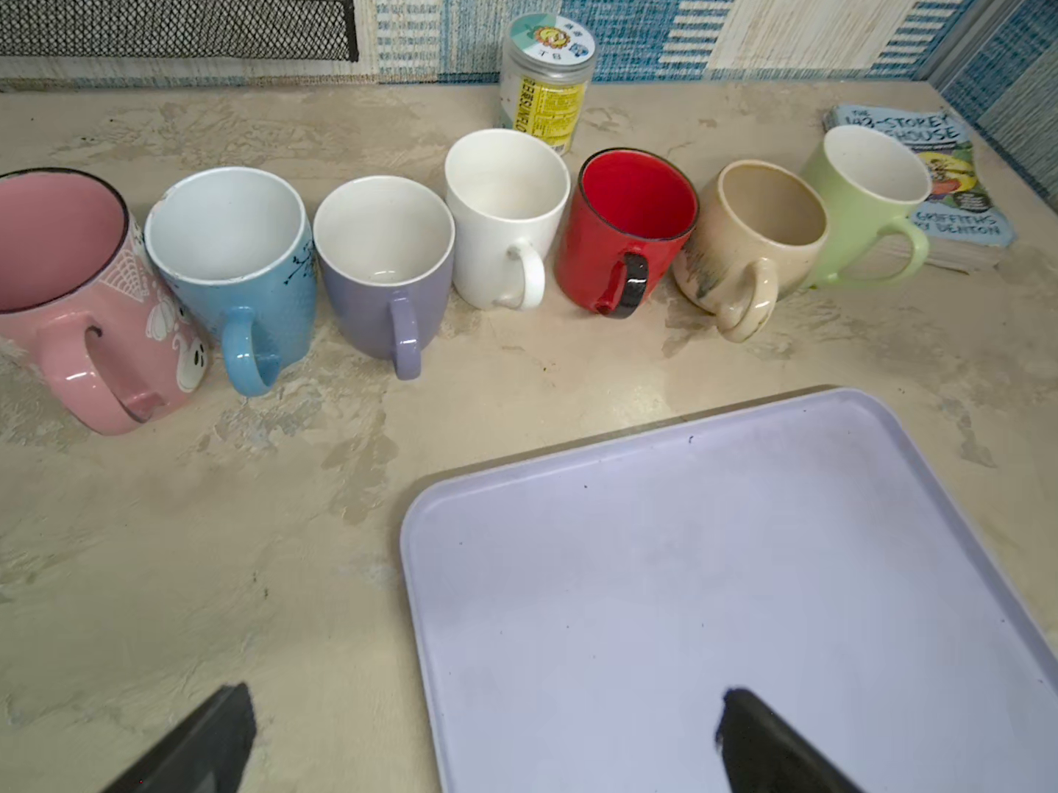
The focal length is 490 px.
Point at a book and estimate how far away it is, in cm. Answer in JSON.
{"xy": [962, 221], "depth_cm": 47.6}
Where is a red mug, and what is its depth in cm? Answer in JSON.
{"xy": [633, 203], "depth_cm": 39.9}
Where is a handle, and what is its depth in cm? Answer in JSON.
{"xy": [79, 387], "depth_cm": 21.7}
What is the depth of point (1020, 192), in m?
0.56
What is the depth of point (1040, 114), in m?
0.60
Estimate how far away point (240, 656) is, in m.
0.27
